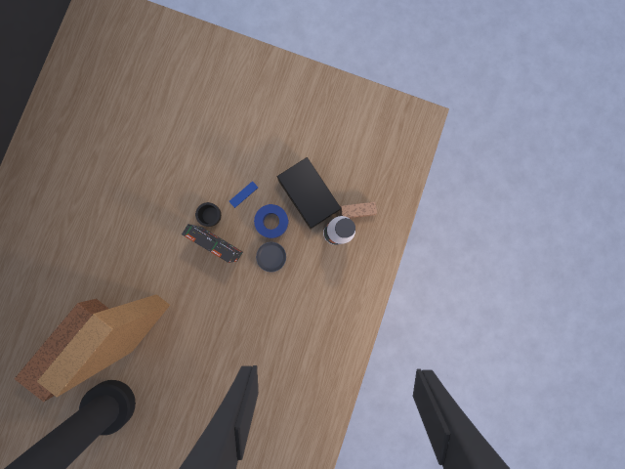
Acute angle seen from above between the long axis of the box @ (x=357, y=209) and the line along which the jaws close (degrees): 8°
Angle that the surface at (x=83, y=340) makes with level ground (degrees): 0°
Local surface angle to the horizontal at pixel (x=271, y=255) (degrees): 0°
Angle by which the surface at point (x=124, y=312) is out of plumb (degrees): 0°
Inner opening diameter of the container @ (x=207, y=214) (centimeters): 3.7 centimeters
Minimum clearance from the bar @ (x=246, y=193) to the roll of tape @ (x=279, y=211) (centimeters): 3.7 centimeters
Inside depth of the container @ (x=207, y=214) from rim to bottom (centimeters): 1.9 centimeters
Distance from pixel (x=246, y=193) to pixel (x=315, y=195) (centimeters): 14.0 centimeters
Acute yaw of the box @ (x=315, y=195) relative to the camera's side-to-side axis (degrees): 57°
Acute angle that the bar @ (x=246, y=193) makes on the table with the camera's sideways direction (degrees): 42°
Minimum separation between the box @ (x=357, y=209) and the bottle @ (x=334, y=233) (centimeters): 0.7 centimeters
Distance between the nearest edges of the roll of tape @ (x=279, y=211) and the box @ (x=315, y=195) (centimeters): 2.3 centimeters
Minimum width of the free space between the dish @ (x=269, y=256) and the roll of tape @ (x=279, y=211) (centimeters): 0.7 centimeters
